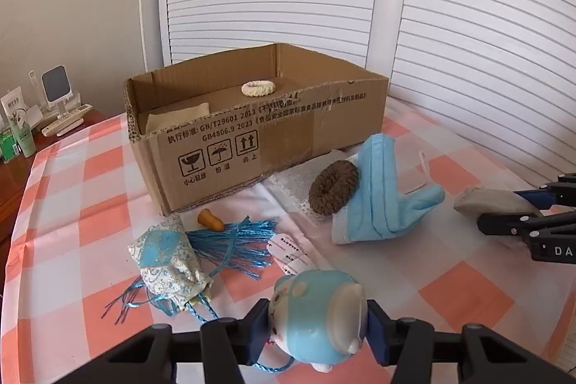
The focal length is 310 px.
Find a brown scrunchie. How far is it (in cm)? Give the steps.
Pixel: (334, 187)
Edges: (316, 212), (350, 162)
Size in the image = √((350 - 316)² + (212 - 162)²) = 60 px
True size ≈ 4.7 cm
Distance = focal length · true size / size in the image = 310 · 4.7 / 60 = 24.3 cm
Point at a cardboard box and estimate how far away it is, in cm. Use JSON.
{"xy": [327, 104], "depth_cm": 26.3}
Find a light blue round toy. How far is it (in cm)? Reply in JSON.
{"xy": [318, 310], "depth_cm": 12.2}
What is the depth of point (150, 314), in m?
0.179
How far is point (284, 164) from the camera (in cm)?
28.2
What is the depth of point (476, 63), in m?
0.380
